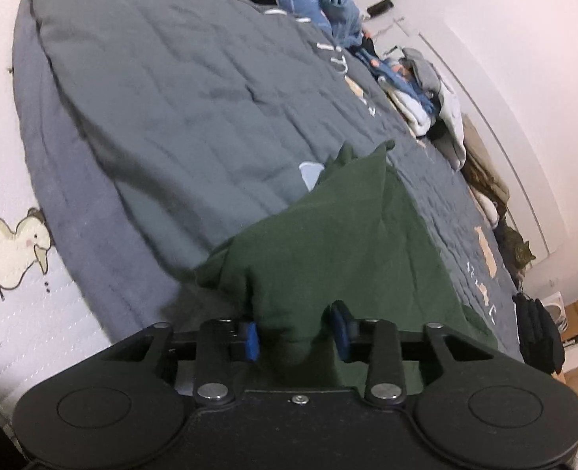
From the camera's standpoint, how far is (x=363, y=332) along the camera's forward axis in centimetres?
10.4

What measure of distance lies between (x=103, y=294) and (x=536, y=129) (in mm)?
2111

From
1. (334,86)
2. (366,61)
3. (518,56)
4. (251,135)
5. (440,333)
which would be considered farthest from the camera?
(518,56)

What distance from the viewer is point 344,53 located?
1.789 ft

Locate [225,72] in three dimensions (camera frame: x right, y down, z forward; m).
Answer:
(-0.063, -0.157, 0.252)

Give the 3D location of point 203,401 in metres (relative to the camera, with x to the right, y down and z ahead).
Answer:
(-0.020, 0.037, 0.057)

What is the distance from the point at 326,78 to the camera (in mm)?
454

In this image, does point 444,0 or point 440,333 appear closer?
point 440,333

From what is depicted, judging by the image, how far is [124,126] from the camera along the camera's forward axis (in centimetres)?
15.9

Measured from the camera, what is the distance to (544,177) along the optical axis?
133.0 centimetres

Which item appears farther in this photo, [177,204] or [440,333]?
[177,204]

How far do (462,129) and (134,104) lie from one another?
48.16 inches

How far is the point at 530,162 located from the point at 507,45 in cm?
77.2

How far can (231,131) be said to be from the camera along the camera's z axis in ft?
0.727

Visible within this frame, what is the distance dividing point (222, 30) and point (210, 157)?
217mm

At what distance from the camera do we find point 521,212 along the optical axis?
1.475 metres

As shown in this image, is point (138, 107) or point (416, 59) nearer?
point (138, 107)

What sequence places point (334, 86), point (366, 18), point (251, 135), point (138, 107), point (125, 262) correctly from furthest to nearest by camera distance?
point (366, 18)
point (334, 86)
point (251, 135)
point (138, 107)
point (125, 262)

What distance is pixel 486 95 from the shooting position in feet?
4.427

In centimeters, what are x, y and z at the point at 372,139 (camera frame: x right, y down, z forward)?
(13.6, -15.6, 45.1)

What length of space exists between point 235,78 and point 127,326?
24.2 cm

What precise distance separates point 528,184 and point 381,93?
1.432 metres

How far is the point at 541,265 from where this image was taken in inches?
61.81
